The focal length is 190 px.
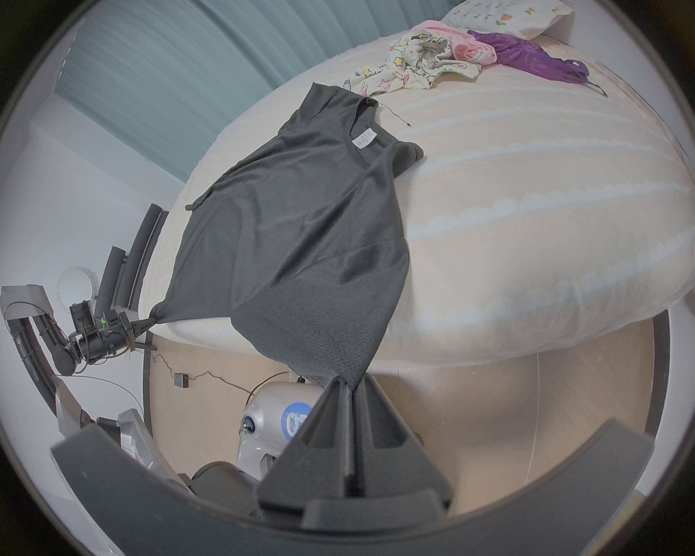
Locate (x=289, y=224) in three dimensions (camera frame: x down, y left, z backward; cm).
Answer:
(-6.5, 6.9, -21.6)

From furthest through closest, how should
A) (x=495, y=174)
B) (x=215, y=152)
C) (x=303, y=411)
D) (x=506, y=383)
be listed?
(x=215, y=152), (x=506, y=383), (x=303, y=411), (x=495, y=174)

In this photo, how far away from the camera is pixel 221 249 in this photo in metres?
0.284

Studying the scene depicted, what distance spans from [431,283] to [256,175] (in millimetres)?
370

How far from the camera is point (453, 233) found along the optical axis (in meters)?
0.139

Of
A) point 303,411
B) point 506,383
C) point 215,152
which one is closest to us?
point 303,411

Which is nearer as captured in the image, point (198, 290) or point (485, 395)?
point (198, 290)

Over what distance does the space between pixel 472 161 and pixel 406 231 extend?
0.356ft

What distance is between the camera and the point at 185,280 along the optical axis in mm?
323

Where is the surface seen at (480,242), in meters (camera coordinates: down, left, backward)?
(-0.028, -0.105, -0.128)

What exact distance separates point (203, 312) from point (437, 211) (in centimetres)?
36.5

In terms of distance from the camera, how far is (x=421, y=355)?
0.150 metres

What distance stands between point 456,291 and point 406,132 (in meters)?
0.211

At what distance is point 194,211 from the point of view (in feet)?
1.509

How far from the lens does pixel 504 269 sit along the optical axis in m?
0.116

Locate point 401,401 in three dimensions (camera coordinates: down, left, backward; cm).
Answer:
(35.1, -15.7, -46.5)

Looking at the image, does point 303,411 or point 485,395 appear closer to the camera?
point 303,411

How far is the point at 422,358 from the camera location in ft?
0.500

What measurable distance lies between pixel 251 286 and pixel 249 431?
1.289 feet

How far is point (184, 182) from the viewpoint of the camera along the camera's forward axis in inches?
70.67

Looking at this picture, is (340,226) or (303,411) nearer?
(340,226)

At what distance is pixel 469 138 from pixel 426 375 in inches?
21.21

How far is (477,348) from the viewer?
0.128m
